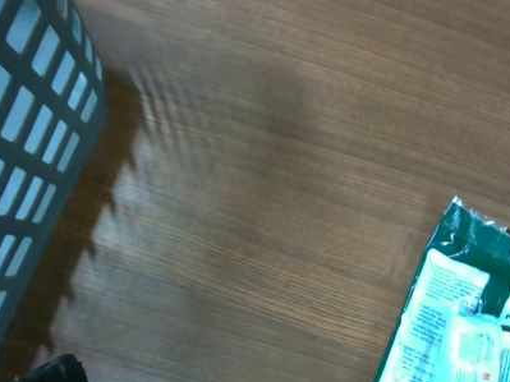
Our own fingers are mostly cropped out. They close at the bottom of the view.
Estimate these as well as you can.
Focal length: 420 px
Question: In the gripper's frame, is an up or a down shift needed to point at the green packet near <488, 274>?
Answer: Down

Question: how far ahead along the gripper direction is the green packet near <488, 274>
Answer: 0.206 m

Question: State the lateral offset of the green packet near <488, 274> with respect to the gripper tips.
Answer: Right: 0.145 m

